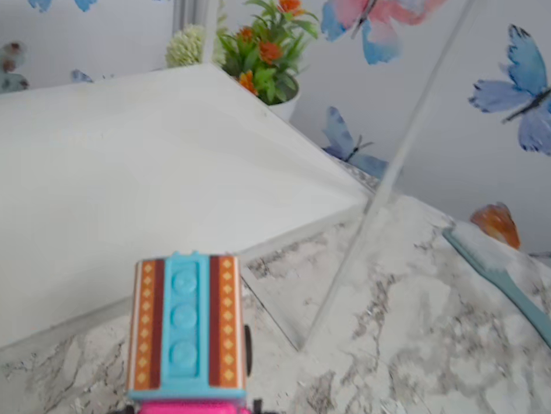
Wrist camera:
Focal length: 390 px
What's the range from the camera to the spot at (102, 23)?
0.539 metres.
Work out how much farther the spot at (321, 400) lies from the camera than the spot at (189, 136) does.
0.072 metres.
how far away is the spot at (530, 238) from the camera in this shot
0.602 metres.
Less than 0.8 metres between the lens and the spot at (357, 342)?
Yes.
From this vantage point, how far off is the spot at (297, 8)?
0.406 metres.
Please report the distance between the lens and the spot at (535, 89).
0.523 metres.
